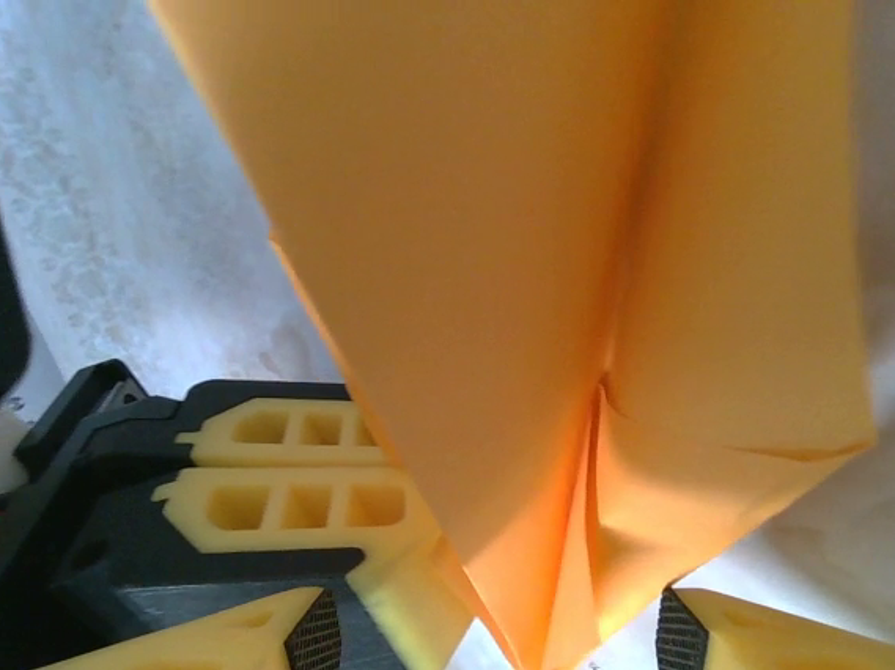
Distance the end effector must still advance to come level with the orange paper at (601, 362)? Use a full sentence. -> For the fingertips to be even with the orange paper, the arm must advance 2.0 centimetres.
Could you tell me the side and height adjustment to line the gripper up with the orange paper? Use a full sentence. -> Getting the TCP in line with the orange paper takes 1.6 centimetres right and 3.3 centimetres up.
